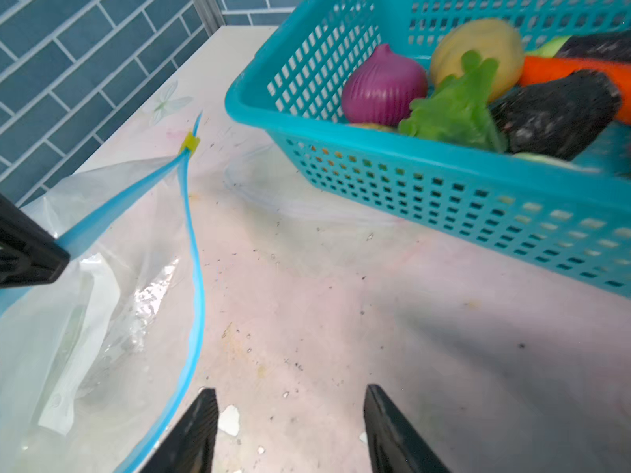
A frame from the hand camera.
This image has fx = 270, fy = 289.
**Question:** If a line-scan sensor read this frame column by column starting from the right edge, which would it capture first, the purple onion or the eggplant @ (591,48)?
**Answer:** the eggplant

**Question:** When the purple onion is pulled away from the eggplant, which side of the purple onion goes first, left or right?
**Answer:** left

